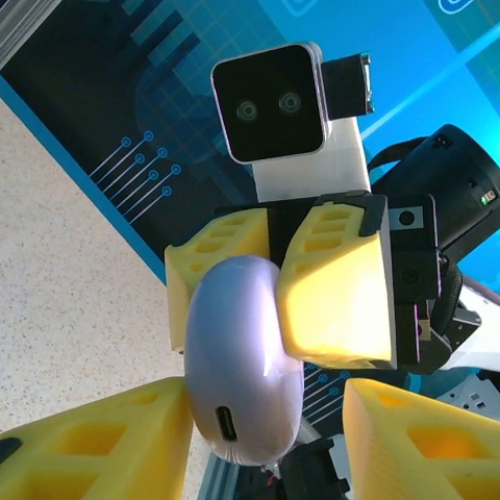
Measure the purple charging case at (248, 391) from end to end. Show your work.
Physical size ≈ 4.4 cm
Opposite edges: (221, 262), (264, 464)
Size in pixels = sqrt((264 - 221)^2 + (464 - 262)^2) = 207 px
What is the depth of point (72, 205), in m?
0.621
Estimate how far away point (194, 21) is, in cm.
64.5
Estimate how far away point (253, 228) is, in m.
0.142
